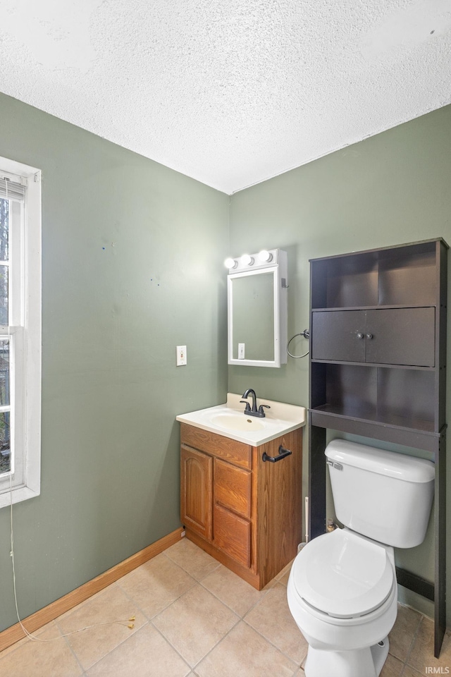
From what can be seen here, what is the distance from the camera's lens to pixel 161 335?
6.49 ft

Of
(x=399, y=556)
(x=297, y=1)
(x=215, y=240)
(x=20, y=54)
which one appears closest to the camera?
(x=297, y=1)

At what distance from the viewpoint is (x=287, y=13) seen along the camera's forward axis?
3.41ft

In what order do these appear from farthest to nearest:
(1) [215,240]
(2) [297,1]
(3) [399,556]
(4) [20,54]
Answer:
(1) [215,240], (3) [399,556], (4) [20,54], (2) [297,1]

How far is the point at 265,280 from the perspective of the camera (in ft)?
6.77

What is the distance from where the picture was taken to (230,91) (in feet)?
4.56

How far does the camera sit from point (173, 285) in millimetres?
2041

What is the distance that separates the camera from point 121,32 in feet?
3.66

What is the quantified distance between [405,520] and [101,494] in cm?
149

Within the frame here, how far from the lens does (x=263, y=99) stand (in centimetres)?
144

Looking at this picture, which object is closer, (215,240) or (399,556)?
(399,556)

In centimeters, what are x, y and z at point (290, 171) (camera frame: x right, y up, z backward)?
(41, 106, -203)

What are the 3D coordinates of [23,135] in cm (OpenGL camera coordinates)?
(-90, 91, -143)

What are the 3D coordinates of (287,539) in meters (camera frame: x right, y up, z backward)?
(0.36, -1.16, -1.85)

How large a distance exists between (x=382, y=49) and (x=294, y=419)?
1770 mm

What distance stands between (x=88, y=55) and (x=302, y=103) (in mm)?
910

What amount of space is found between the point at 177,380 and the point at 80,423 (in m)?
0.64

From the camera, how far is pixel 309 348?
1.82 m

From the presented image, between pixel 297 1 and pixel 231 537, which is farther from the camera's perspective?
pixel 231 537

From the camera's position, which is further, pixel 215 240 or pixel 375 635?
pixel 215 240

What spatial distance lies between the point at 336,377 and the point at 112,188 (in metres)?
1.62

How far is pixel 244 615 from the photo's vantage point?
153 centimetres

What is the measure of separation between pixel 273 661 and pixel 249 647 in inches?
4.3
